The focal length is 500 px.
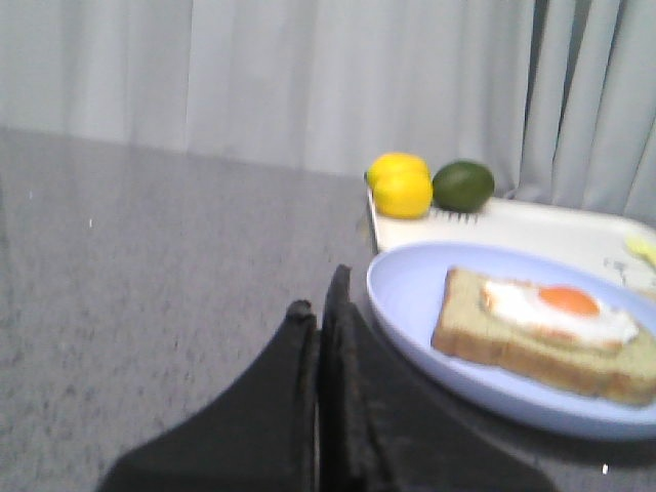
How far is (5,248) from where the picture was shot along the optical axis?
0.392m

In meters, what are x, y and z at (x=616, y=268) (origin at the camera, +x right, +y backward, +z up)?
(0.309, -0.545, -0.048)

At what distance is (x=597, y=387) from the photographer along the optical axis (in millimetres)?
298

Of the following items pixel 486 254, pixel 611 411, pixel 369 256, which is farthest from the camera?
pixel 369 256

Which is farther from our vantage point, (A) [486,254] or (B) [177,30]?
(B) [177,30]

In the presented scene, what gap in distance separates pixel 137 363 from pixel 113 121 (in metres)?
0.590

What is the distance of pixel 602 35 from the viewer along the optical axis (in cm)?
71.5

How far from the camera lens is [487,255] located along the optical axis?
1.473 ft

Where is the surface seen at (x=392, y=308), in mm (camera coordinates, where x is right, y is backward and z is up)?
(46, -367, -62)

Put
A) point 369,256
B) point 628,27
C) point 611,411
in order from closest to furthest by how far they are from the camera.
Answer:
point 611,411
point 369,256
point 628,27

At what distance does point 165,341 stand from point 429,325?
7.04 inches

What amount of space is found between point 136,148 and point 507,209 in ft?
1.837

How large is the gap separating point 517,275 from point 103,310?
1.084ft

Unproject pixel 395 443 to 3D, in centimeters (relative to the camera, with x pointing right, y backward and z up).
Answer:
(0.8, -6.4, -2.8)

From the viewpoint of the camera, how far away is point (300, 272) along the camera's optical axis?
425 millimetres

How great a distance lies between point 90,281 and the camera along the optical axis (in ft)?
1.184

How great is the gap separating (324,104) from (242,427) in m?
0.725

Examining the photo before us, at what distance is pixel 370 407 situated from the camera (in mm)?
74

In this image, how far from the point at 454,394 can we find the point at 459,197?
38.1 centimetres

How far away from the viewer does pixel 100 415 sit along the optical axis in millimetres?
237

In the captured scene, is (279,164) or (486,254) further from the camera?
(279,164)

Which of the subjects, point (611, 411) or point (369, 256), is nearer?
point (611, 411)

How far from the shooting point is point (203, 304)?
349mm
